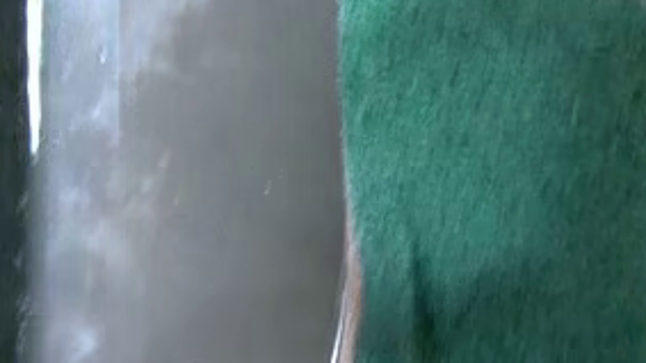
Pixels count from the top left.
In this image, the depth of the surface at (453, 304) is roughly 9 cm.
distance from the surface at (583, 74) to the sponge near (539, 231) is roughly 2 cm
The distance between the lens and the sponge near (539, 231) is 9 cm.
